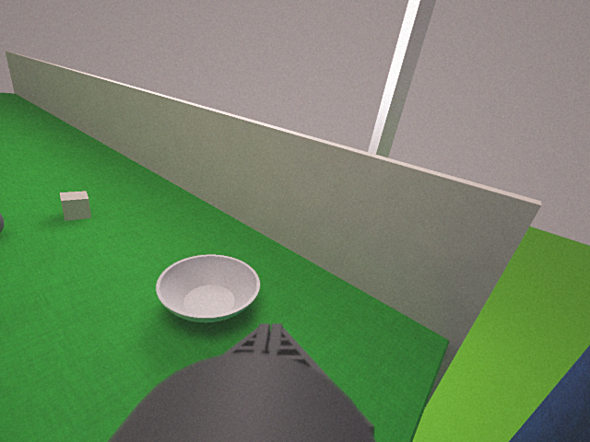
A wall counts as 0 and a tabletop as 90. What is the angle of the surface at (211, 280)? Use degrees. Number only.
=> 53
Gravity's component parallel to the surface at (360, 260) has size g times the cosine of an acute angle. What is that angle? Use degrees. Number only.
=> 0
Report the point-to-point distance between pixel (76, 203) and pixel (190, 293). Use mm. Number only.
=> 231
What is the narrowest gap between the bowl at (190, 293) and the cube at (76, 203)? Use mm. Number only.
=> 199
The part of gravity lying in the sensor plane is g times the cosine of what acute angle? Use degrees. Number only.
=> 24
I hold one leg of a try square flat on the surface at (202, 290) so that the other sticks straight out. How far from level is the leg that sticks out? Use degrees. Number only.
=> 88
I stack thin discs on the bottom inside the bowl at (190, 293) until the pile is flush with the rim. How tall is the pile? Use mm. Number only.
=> 24
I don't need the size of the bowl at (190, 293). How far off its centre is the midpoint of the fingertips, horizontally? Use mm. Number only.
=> 127
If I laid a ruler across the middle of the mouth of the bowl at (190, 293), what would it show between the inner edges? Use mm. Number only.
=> 90
